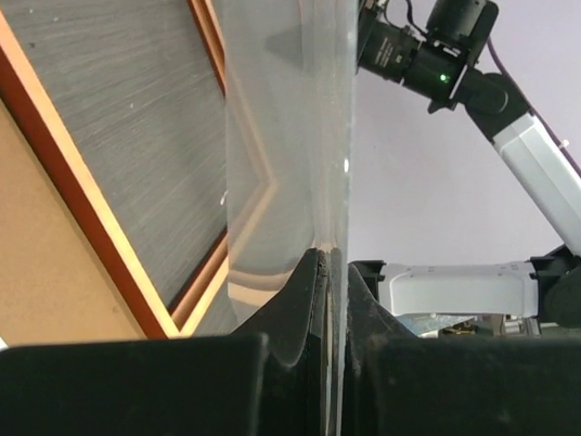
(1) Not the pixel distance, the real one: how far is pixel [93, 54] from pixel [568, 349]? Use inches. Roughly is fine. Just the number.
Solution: 18
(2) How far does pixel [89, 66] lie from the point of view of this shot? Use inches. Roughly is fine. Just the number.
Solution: 16
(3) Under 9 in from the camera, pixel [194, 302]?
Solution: no
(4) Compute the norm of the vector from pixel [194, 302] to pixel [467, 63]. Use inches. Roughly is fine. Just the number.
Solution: 15
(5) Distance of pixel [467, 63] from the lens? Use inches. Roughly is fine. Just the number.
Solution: 19
